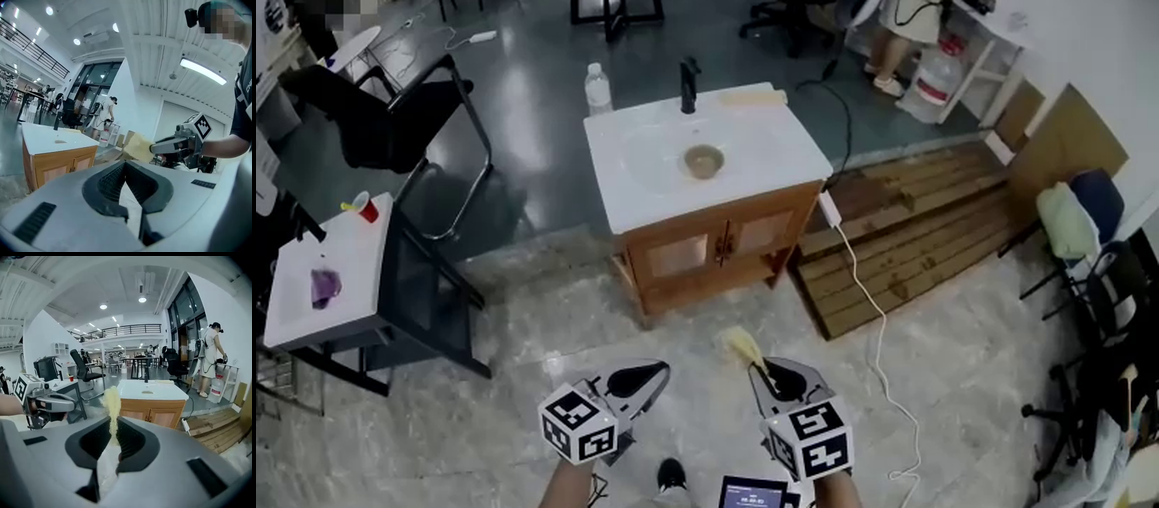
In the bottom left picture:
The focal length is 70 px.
When you look at this picture and think about how far things are from the camera, which would you say is nearer, the yellow sponge @ [110, 399] or the surface at [150, 333]? The nearer one is the yellow sponge @ [110, 399].
Length of the straight line joining the yellow sponge @ [110, 399] and the surface at [98, 385], in meters? 2.2 meters or so.
I'm checking: the surface at [167, 424] further than 0.4 meters from the camera? True or false? true
